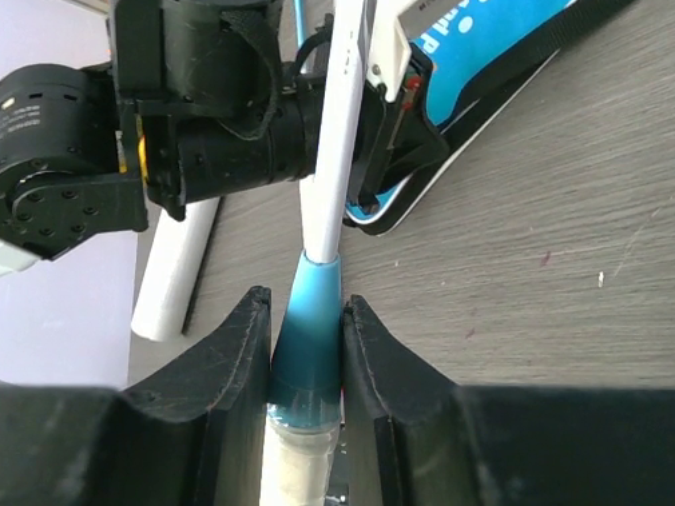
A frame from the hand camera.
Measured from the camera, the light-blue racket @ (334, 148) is 5in away.
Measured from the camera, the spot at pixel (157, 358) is 30in away.
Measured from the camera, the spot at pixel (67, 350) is 33in away.
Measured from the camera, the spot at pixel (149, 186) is 10in away.
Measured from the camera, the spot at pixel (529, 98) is 14in away.
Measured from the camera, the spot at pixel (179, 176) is 10in away.
